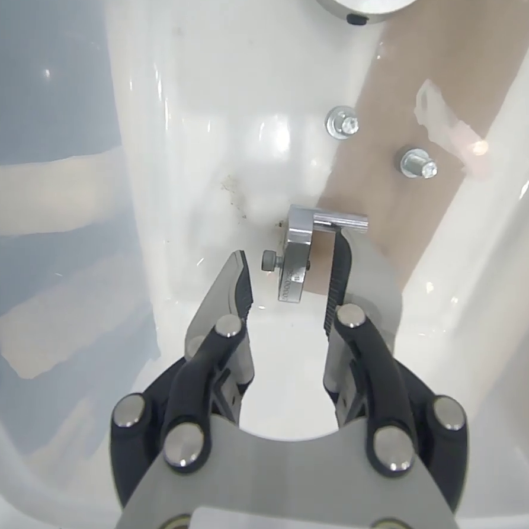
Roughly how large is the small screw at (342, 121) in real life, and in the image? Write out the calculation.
Physical size ~ 1.3 cm
Opposite edges: (327, 129), (356, 115)
Size in the image = sqrt((356 - 327)**2 + (129 - 115)**2) = 32 px
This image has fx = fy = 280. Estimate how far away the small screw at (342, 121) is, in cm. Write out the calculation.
Distance = focal length * physical size / size in the image = 280 * 1.3 / 32 = 11.4 cm
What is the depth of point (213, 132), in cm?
11.8
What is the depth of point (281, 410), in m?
0.210
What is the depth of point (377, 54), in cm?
10.7
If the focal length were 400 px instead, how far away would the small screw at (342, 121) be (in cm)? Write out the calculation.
Distance = focal length * physical size / size in the image = 400 * 1.3 / 32 = 16.2 cm
